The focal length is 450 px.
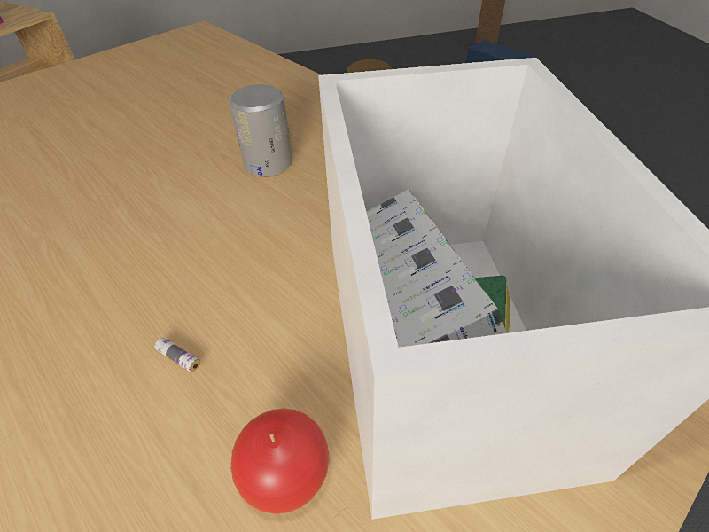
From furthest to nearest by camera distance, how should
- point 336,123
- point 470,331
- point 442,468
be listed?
point 336,123 > point 470,331 > point 442,468

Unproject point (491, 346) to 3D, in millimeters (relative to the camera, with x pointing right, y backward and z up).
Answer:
(62, -204, -36)

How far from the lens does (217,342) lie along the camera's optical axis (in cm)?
47.2

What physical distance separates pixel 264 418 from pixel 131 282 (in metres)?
0.28

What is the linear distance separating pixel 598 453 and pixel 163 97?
875 mm

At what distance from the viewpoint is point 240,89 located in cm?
62.5

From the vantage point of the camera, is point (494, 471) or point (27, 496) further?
point (27, 496)

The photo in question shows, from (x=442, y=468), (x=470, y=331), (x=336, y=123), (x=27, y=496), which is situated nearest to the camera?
(x=442, y=468)

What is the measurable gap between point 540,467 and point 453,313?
123 mm

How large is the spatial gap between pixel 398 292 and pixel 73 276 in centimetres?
41.2

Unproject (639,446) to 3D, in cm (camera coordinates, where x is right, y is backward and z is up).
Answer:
(19.8, -31.4, -12.5)

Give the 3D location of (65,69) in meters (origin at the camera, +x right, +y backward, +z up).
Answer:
(-0.606, -0.949, 0.411)

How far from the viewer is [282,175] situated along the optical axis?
673 mm

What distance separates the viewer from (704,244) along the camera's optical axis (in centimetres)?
24.5

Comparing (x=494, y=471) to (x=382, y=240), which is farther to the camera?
(x=382, y=240)

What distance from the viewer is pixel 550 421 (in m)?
0.26

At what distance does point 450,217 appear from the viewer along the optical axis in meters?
0.53

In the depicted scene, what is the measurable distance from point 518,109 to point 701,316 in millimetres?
278

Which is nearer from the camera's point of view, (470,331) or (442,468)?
(442,468)

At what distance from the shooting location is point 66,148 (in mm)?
737

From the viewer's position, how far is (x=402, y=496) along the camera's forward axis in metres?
0.32

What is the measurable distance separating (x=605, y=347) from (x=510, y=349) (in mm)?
43

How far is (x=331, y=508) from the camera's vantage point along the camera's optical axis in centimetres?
36.1
